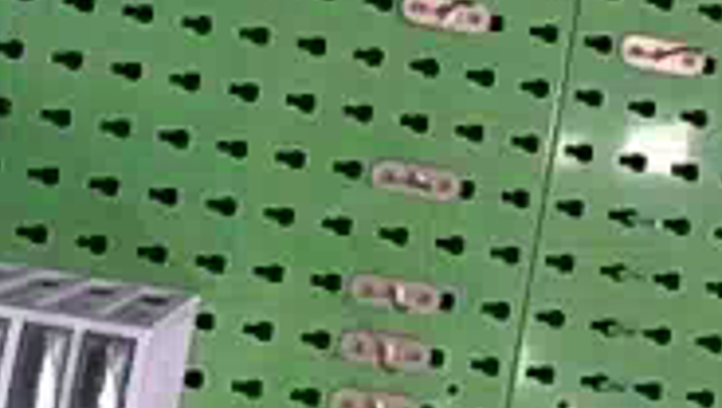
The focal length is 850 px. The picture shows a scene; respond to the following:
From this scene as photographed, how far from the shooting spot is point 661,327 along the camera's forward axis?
0.747 metres

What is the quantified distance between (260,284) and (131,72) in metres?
0.221

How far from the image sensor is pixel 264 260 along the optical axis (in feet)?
2.479

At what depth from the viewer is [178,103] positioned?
0.751 meters

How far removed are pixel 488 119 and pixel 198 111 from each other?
25.1 cm

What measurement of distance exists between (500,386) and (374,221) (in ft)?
0.599

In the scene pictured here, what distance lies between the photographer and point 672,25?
73.0 centimetres

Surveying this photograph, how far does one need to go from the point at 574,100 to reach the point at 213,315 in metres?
0.371

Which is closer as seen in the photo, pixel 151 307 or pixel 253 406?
pixel 151 307

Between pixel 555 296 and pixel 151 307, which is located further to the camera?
pixel 555 296

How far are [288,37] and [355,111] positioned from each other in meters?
0.089

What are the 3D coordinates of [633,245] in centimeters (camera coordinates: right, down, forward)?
(24.6, 3.7, 74.4)

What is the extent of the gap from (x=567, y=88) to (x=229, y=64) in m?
0.297

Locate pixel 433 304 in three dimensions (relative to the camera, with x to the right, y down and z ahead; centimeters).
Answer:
(6.6, 8.6, 75.3)

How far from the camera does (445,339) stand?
2.478ft

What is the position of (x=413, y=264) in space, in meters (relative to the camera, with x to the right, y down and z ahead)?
(0.049, 0.052, 0.752)

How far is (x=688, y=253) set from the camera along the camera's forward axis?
2.437ft

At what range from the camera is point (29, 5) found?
75.0 centimetres

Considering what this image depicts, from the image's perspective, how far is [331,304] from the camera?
75.7cm

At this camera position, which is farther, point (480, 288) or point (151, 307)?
point (480, 288)

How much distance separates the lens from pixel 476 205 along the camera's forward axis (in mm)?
747
